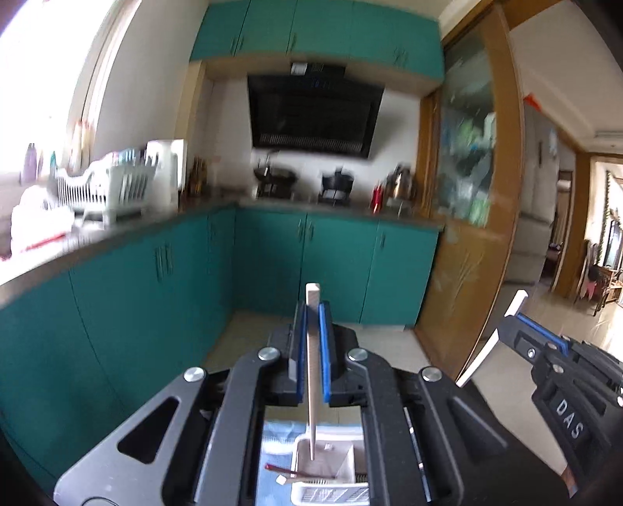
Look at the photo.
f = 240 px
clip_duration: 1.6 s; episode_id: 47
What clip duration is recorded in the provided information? 1.6 seconds
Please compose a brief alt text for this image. A dark gripper holds a pale stick above a white container in a kitchen with teal cabinets.
Can you measure the dish rack near [109, 187] to the pale chopstick near [312, 350] in m? approx. 0.693 metres
The pale chopstick near [312, 350] and the dish rack near [109, 187]: which of them is farther from the lens? the dish rack
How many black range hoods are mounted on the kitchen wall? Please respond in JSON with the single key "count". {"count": 1}
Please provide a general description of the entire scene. The photo shows a kitchen with teal cabinets above and below a counter, with a black range hood mounted over the cooking area. Dark gripper arms with blue strips hold a pale stick in the foreground, above a white container resting on a blue cloth. To the right, a wooden-framed glass partition stands beside an opening into another part of the home.
